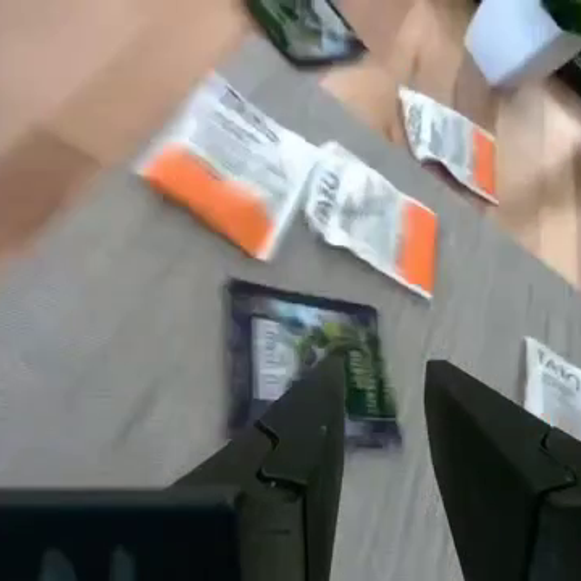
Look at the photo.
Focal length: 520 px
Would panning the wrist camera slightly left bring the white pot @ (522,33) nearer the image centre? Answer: No.
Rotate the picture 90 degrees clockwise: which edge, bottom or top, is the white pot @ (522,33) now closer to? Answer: Bottom.
